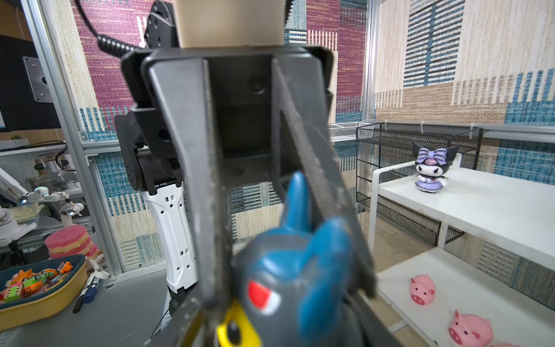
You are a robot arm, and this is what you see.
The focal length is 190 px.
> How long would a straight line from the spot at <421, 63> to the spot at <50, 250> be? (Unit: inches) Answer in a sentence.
A straight line from the spot at <421, 63> to the spot at <50, 250> would be 53.3 in long.
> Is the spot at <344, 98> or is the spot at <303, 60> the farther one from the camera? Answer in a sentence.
Ranking the spot at <344, 98> and the spot at <303, 60> by depth, the farther comes out as the spot at <344, 98>.
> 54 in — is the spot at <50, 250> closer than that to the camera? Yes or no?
Yes.
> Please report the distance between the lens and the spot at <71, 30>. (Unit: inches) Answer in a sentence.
In camera coordinates, the spot at <71, 30> has a depth of 19.7 in.
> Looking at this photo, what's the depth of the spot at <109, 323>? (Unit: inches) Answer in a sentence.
The distance between the lens and the spot at <109, 323> is 19.2 in.
